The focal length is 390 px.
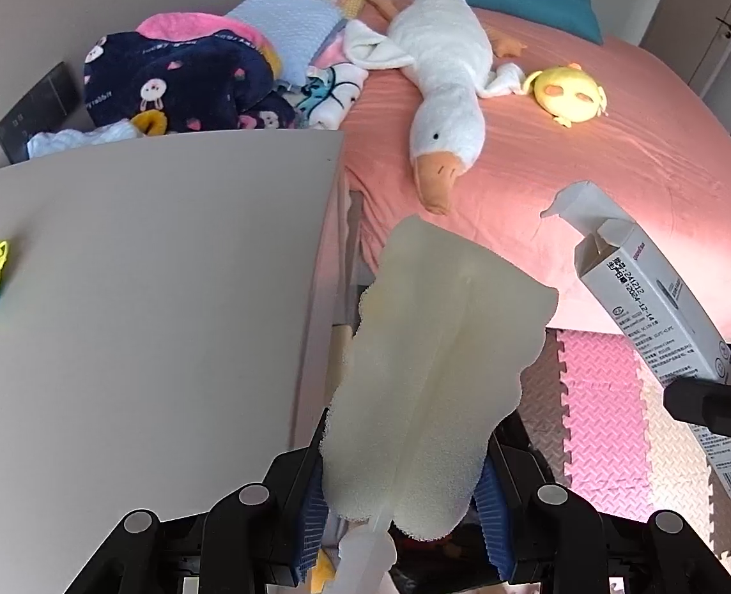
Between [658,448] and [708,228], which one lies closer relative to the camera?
[708,228]

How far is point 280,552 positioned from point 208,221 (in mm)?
233

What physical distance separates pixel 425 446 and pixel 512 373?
2.8cm

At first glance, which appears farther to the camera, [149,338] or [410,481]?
[149,338]

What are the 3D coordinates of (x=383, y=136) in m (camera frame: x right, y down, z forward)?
(0.029, -0.318, 0.734)

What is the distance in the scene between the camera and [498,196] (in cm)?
71.8

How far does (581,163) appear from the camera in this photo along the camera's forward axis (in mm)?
772

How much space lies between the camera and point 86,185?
0.279 metres

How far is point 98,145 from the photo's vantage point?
1.018 feet

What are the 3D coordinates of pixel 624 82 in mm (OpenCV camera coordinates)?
(947, -856, 1096)

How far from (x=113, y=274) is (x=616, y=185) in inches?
36.78

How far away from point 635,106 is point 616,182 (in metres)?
0.551

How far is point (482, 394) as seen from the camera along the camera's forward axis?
0.291 ft

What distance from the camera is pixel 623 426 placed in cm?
90.1

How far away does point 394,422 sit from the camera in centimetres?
8.5

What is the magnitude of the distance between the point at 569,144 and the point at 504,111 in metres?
0.175

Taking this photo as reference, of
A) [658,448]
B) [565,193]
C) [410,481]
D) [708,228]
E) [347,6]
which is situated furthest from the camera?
[347,6]

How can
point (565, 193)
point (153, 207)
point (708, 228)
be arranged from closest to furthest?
point (565, 193)
point (153, 207)
point (708, 228)

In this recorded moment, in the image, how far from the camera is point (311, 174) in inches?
10.97

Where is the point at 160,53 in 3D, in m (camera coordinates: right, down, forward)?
(-0.304, -0.355, 0.432)

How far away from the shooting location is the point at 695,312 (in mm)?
112

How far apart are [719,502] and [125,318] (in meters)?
1.518
